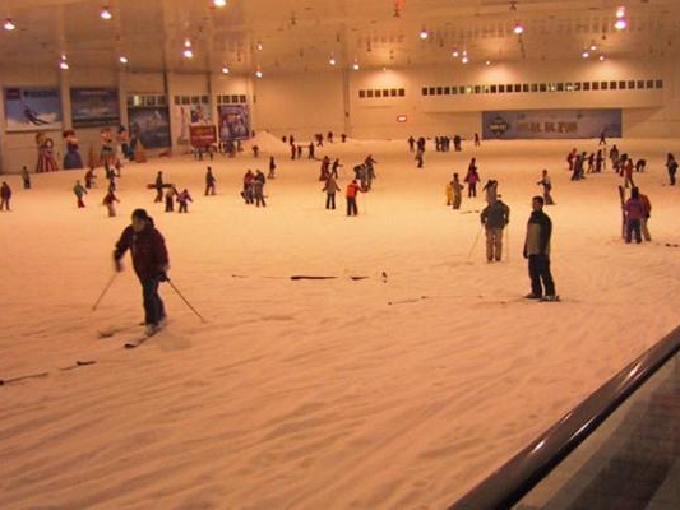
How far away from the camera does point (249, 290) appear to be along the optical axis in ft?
42.8

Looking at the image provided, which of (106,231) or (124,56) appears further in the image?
(124,56)

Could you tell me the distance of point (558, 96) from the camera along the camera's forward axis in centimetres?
6520

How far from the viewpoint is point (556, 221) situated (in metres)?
21.9

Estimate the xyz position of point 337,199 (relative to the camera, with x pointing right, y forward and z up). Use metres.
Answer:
(-0.09, 28.06, 1.85)

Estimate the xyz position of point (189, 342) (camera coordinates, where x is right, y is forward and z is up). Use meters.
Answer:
(-1.75, 9.77, -1.01)

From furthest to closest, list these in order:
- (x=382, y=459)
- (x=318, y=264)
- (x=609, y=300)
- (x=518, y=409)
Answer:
(x=318, y=264) > (x=609, y=300) > (x=518, y=409) > (x=382, y=459)

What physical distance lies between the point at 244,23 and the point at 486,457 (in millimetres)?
27480

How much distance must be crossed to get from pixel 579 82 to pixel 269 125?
2553 centimetres

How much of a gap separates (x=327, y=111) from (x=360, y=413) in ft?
212

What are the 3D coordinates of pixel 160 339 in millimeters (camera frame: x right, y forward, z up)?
(-2109, 9873, -995)

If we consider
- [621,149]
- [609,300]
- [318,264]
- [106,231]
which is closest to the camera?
[609,300]

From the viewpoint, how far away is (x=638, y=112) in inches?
2552

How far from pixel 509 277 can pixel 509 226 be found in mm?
7210

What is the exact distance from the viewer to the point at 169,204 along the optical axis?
2562 cm

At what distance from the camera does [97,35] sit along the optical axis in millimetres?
31946

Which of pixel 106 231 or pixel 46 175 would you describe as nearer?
pixel 106 231

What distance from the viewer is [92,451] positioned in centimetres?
632

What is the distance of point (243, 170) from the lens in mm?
42090

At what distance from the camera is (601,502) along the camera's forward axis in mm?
2721

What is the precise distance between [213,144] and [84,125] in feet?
30.2

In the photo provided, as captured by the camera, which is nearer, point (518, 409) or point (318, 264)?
point (518, 409)

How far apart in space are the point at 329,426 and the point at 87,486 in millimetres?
1989
